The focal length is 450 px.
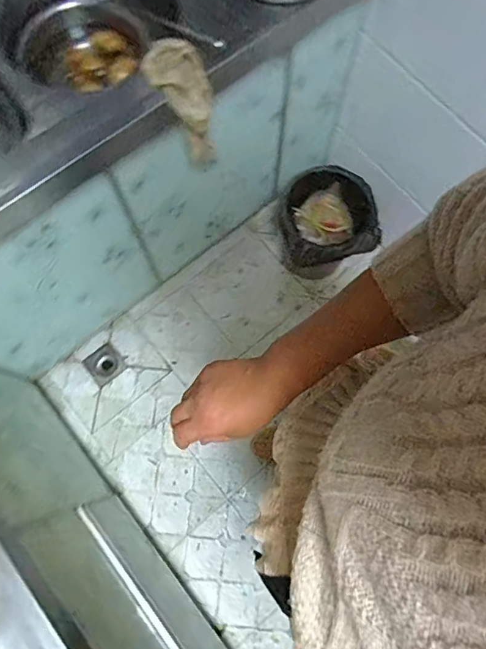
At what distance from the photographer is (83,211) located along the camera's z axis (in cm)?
87.0

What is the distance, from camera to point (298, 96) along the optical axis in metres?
1.10

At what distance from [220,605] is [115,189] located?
3.536ft

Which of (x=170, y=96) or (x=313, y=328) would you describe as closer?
(x=313, y=328)

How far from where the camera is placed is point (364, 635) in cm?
26.6

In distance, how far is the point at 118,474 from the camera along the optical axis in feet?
4.25

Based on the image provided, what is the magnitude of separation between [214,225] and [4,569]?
93.1 cm

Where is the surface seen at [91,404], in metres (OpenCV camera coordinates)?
(-0.452, 0.237, 1.361)

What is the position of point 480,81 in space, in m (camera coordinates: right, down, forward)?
(0.481, -0.493, 0.920)

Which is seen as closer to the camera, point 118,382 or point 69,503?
point 69,503

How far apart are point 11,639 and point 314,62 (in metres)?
1.16

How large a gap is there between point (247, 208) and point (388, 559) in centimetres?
112.9

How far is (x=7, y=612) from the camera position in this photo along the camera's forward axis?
0.55 meters

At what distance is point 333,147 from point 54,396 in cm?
106.3

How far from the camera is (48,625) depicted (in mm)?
544

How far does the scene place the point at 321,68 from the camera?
103.4 cm

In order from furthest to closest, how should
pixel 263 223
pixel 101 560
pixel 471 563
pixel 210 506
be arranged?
pixel 263 223
pixel 210 506
pixel 101 560
pixel 471 563

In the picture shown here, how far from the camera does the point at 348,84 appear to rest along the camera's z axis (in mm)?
1067

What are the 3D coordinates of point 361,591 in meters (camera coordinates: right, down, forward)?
(0.069, 0.156, 0.264)

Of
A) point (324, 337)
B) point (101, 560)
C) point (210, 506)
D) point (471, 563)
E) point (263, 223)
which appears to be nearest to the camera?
point (471, 563)

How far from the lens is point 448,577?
0.21 m

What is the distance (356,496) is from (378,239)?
113.4 centimetres

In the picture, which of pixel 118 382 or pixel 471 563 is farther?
pixel 118 382
